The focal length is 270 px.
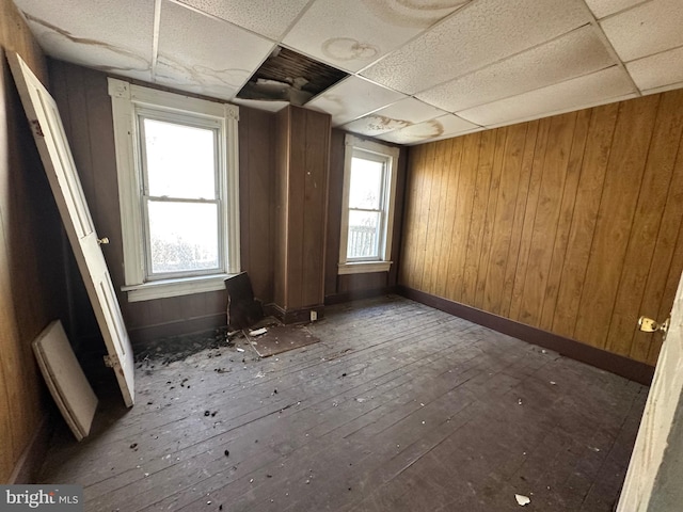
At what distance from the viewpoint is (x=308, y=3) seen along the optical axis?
1.39 m

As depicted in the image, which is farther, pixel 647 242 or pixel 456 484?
pixel 647 242

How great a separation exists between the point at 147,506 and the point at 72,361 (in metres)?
1.10

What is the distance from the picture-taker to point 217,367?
222cm

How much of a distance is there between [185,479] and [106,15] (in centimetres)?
247

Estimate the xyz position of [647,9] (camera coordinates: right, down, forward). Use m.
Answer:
(1.45, -1.17, 1.30)

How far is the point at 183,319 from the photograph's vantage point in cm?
272

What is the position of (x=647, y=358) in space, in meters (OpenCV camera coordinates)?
(2.48, 0.84, 2.22)

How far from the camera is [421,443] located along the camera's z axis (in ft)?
5.20

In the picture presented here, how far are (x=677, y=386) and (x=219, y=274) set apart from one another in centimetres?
309

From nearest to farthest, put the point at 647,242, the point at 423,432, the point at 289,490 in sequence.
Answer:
the point at 289,490 < the point at 423,432 < the point at 647,242

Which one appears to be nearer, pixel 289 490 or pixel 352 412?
pixel 289 490

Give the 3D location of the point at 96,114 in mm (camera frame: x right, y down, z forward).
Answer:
(-1945, -1123, 2176)

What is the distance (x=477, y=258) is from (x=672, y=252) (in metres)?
1.53

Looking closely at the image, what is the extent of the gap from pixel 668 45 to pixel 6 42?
3.50m

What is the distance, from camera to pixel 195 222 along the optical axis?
2760 mm

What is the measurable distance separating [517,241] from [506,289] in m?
0.55

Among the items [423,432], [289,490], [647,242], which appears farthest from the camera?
[647,242]

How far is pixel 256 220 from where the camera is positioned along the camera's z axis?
3.07m

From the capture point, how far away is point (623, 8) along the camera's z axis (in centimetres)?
130

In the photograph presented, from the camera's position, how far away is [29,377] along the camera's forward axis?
1377 mm

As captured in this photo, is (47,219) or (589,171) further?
(589,171)

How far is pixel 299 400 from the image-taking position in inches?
74.0
